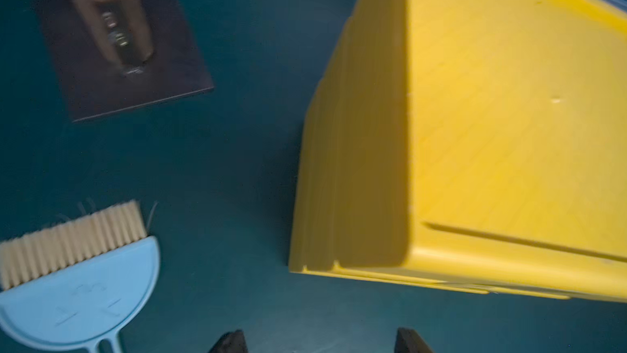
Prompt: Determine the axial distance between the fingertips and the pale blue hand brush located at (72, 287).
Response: 4.2 inches ahead.

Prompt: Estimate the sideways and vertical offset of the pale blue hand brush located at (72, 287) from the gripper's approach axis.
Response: Move 8.6 inches left and 4.1 inches down.

